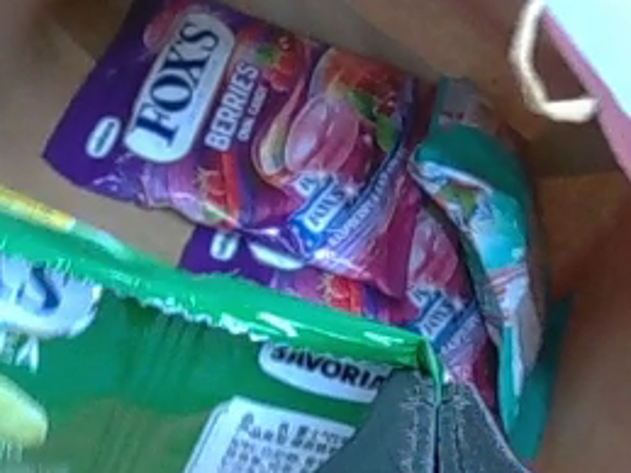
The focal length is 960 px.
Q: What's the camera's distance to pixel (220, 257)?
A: Its depth is about 449 millimetres.
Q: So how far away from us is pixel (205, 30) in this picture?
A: It's 488 millimetres away.
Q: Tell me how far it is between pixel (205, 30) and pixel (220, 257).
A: They're about 119 millimetres apart.
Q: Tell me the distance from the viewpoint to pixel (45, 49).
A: Around 468 millimetres.
